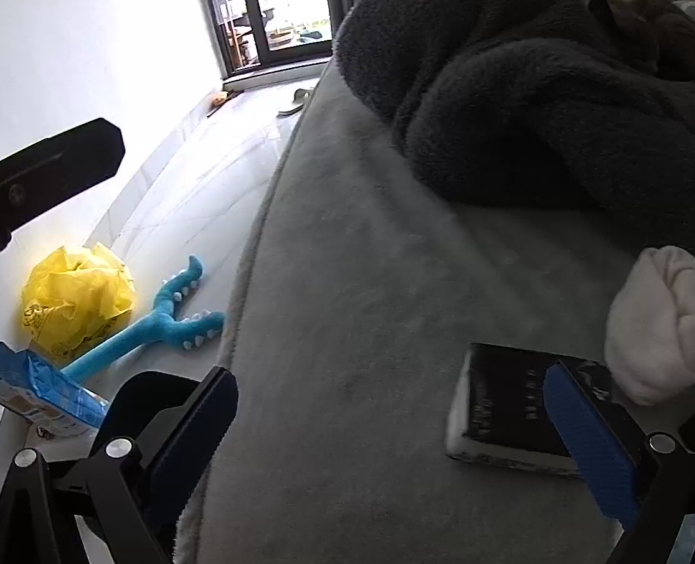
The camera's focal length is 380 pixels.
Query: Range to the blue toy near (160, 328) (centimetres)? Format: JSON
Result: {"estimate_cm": 78.0}
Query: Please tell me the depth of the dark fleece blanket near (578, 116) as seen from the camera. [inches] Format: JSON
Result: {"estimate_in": 6.7}
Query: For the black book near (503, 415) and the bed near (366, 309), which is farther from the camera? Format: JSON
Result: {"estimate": "bed"}
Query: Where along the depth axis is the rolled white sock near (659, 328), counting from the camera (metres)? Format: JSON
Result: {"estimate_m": 0.123}
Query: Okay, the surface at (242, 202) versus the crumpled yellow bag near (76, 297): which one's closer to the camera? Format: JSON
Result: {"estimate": "crumpled yellow bag near (76, 297)"}
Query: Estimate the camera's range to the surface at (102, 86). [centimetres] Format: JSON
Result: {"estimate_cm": 102.6}
